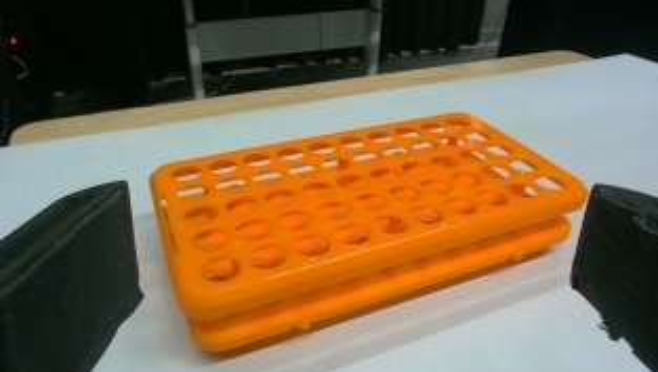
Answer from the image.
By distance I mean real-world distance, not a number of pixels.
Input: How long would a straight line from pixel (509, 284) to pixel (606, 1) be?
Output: 123.6 centimeters
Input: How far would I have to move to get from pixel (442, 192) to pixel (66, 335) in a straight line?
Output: 23.8 centimeters
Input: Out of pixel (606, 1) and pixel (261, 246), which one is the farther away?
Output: pixel (606, 1)
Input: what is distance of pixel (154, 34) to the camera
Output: 204.3 centimeters
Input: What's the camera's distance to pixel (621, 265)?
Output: 7.8 centimeters
